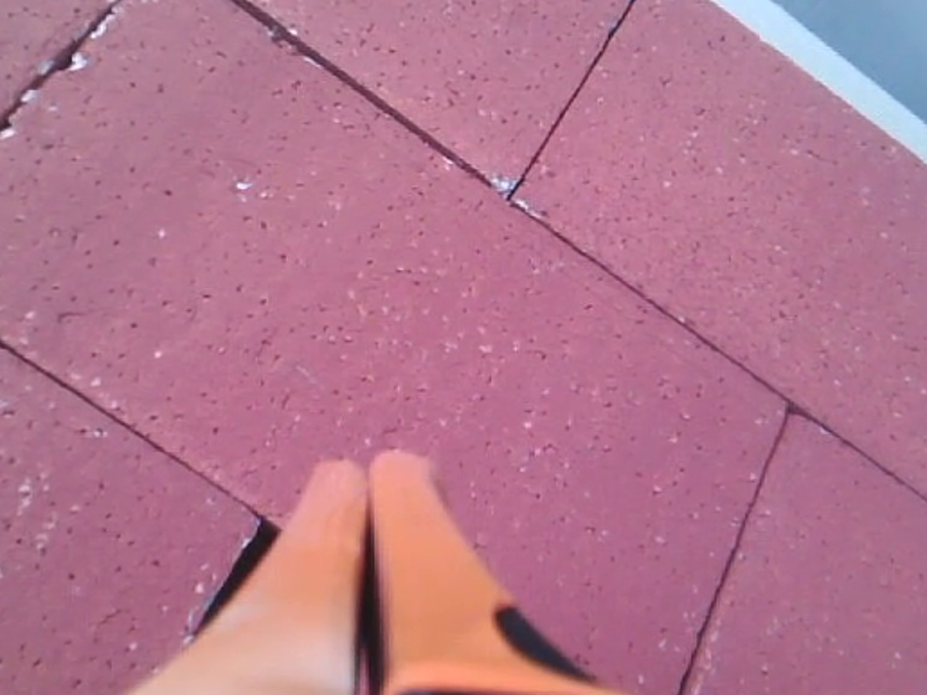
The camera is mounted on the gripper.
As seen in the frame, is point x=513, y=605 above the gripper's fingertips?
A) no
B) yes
A
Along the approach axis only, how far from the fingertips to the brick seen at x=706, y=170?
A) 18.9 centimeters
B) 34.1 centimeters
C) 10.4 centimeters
A
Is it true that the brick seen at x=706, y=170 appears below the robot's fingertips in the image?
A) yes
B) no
B
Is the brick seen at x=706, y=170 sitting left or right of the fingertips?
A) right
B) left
A
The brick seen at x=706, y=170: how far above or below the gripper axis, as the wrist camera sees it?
0.6 centimeters up
